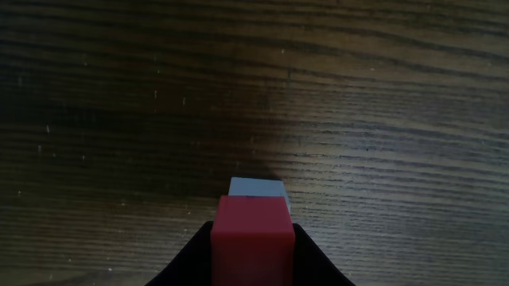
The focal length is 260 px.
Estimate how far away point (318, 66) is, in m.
0.115
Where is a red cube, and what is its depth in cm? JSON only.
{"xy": [253, 233], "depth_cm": 7.9}
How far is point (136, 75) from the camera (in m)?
0.114
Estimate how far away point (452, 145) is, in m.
0.127
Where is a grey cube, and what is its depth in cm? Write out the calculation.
Position in the image: (256, 188)
Opposite edges: (231, 182), (287, 196)
Apparent size = √((287 − 231)² + (196 − 182)²) = 58 px
Physical size ≈ 2.7 cm
Depth = focal length × physical size ÷ apparent size = 260 × 2.7 ÷ 58 = 12.1 cm
